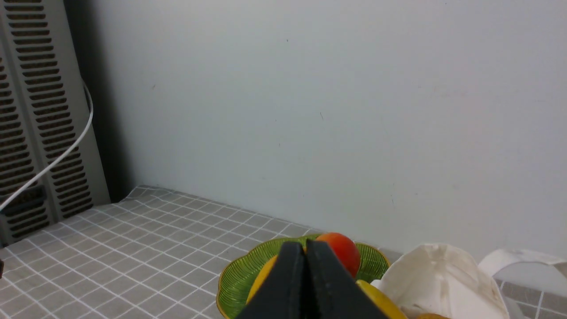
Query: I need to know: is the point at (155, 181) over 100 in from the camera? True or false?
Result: False.
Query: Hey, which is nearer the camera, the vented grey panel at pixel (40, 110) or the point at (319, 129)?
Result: The point at (319, 129).
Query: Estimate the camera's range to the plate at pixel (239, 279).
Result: 0.612 m.
